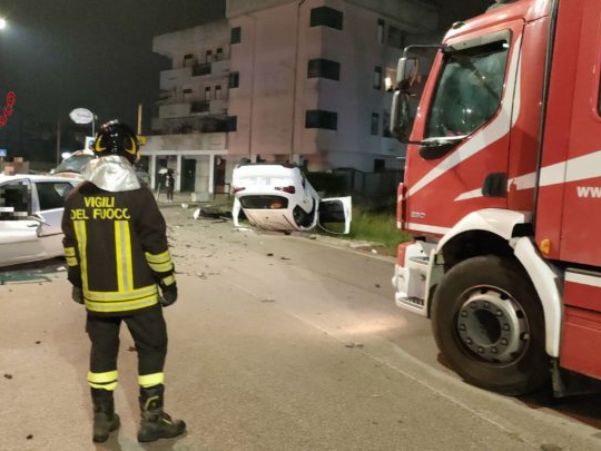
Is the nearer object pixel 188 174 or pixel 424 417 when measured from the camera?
pixel 424 417

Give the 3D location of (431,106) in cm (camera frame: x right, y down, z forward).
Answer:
(118, -108, 534)

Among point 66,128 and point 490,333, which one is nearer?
point 490,333

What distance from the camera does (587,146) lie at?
387cm

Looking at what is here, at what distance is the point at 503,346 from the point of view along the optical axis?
14.6ft

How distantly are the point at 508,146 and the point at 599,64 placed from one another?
894 millimetres

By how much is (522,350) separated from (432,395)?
2.47 ft

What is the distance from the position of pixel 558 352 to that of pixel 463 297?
36.2 inches

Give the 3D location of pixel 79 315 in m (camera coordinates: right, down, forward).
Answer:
(-2.59, 1.06, 6.66)

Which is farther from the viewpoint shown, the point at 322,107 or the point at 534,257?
the point at 322,107

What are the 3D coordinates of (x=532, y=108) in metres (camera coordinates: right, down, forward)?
(1.72, -0.87, 4.43)

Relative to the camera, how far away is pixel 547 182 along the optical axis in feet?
13.6

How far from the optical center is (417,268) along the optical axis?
545 cm

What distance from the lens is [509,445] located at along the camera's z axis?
3718mm

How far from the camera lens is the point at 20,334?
19.2ft

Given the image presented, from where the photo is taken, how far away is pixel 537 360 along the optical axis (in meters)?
4.31

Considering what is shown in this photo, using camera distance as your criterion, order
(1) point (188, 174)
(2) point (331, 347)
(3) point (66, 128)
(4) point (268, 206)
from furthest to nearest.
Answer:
(3) point (66, 128)
(1) point (188, 174)
(4) point (268, 206)
(2) point (331, 347)

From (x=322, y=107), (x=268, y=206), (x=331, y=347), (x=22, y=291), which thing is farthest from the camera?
(x=322, y=107)

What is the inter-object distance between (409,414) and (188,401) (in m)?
1.59

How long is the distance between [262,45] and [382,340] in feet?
127

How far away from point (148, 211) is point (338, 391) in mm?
2192

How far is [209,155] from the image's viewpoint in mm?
45185

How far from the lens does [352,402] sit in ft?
14.3
